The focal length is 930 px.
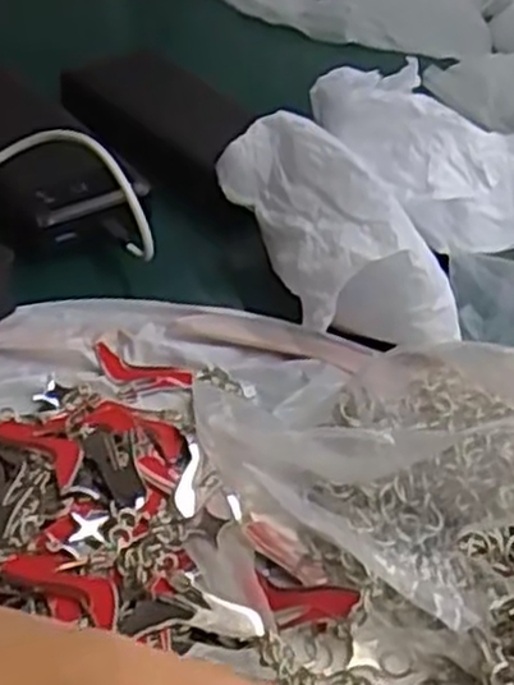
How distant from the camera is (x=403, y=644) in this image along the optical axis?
31.9 cm

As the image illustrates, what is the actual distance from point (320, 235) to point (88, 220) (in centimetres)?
12.5

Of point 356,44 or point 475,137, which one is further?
point 356,44

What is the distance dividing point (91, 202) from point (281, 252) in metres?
0.10

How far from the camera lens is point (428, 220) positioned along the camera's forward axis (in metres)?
0.46

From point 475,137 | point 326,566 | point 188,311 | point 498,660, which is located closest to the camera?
point 498,660

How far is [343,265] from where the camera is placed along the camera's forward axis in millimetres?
388

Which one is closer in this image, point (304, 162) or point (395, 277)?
point (395, 277)

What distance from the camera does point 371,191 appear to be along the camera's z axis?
41.3 cm

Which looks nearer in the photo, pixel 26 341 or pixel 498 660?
pixel 498 660

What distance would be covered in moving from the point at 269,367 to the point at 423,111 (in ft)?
0.53

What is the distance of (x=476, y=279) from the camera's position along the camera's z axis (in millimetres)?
436

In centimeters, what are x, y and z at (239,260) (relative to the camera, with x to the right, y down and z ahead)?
(-0.9, -4.5, 50.4)

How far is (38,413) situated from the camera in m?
0.38

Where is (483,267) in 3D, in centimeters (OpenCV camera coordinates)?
(10.7, -3.5, 43.6)

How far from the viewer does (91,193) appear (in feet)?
1.52

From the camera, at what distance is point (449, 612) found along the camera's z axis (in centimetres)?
28.3

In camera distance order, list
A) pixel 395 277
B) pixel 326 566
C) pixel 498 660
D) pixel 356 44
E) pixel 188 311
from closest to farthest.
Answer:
pixel 498 660 < pixel 326 566 < pixel 395 277 < pixel 188 311 < pixel 356 44

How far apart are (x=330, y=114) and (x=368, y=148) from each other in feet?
0.13

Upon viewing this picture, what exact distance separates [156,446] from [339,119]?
21.7 cm

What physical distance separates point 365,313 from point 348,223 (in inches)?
1.60

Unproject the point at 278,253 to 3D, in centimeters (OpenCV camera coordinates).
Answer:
(1.0, -4.1, 43.0)

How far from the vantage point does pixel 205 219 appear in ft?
1.63
